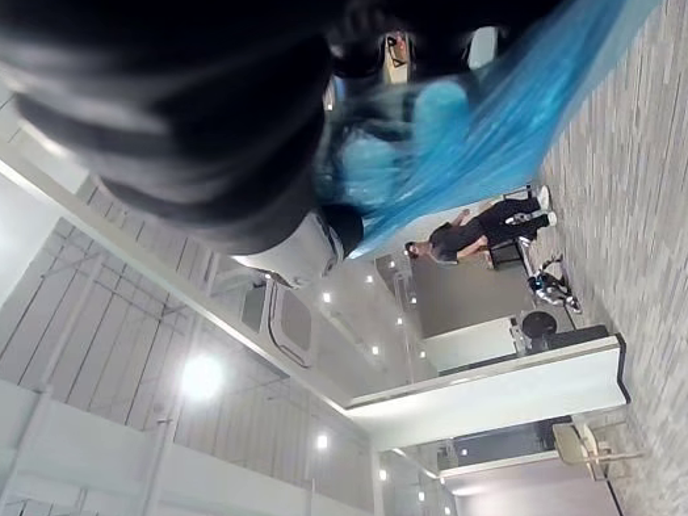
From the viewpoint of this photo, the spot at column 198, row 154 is 0.063 m away.
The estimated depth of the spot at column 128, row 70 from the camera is 0.049 m.
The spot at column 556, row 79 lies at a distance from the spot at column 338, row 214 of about 0.057 m.
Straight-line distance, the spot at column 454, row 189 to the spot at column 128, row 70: 0.076 m.
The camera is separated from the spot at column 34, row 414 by 1.802 m.
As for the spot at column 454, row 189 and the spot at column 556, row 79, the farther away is the spot at column 454, row 189.
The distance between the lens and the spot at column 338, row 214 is 0.103 m.
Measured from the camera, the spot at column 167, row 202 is 0.072 m away.
